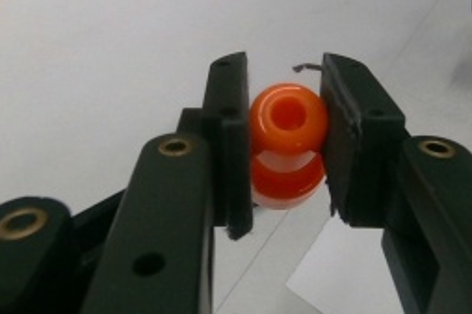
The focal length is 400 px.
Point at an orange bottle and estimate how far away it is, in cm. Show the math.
Pixel: (287, 116)
Opposite edges: (288, 84), (288, 207)
Size in the image = 207 − 84 = 123 px
True size ≈ 3.3 cm
Depth = focal length × true size ÷ size in the image = 400 × 3.3 ÷ 123 = 10.7 cm
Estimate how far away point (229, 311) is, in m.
0.20
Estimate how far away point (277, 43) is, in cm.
33.9
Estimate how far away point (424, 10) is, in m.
0.40
